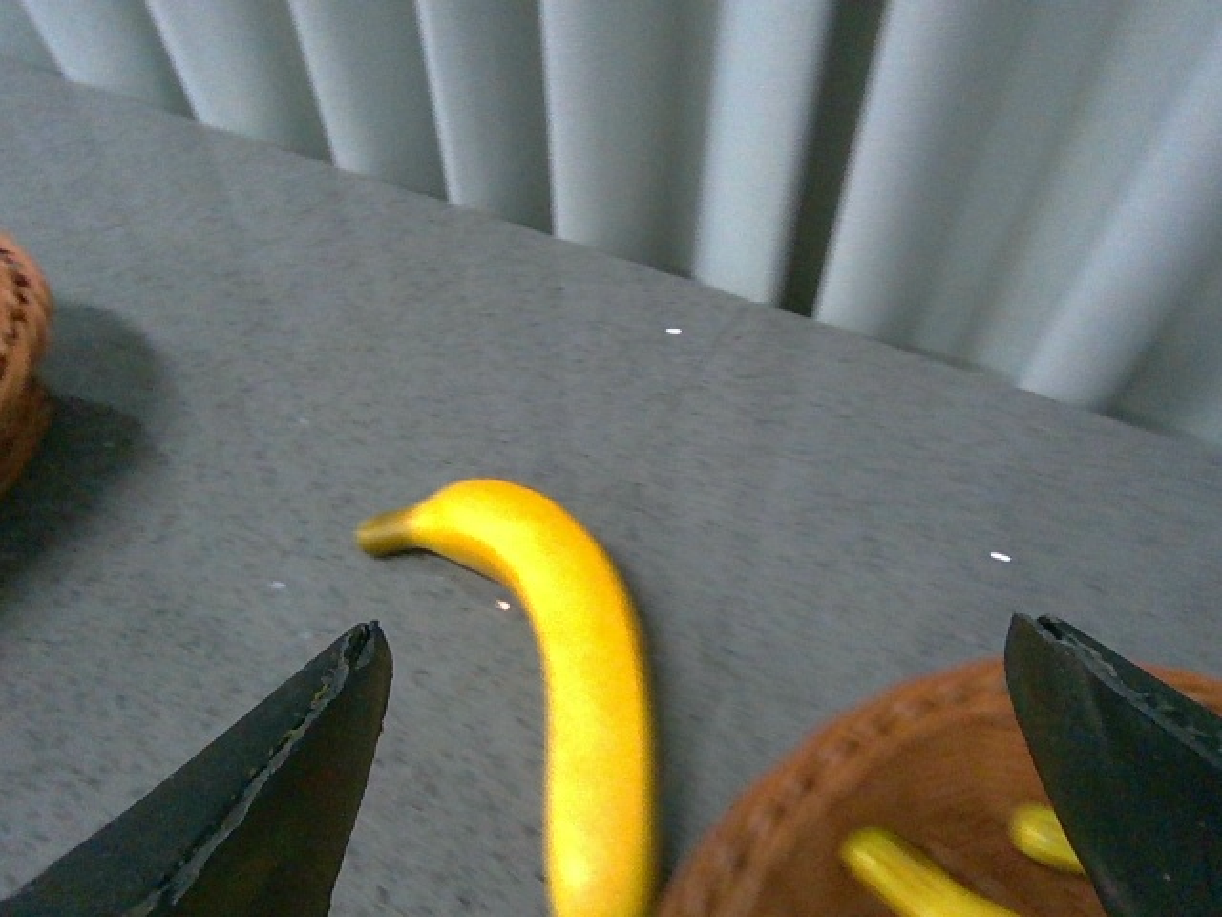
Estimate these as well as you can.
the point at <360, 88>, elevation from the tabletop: 2.2 inches
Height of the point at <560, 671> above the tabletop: 1.4 inches
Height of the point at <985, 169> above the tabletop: 3.4 inches
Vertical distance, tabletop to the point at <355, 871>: 0.0 inches
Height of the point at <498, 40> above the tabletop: 4.0 inches
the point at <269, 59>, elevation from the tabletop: 2.0 inches
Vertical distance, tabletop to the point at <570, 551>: 1.4 inches
